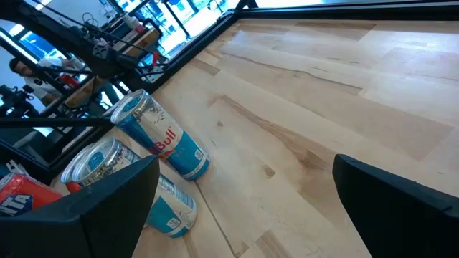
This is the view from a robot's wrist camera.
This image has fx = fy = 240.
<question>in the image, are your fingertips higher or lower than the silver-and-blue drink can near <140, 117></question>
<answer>Lower.</answer>
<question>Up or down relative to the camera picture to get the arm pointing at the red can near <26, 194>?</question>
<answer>down</answer>
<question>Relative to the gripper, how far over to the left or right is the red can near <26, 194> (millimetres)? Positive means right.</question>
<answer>-334</answer>
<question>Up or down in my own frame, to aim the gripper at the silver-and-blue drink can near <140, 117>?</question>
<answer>down</answer>
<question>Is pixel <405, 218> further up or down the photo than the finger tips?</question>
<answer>Down.</answer>
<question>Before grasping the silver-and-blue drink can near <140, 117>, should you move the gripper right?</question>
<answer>No.</answer>
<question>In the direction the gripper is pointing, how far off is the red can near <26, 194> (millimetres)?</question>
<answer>216</answer>
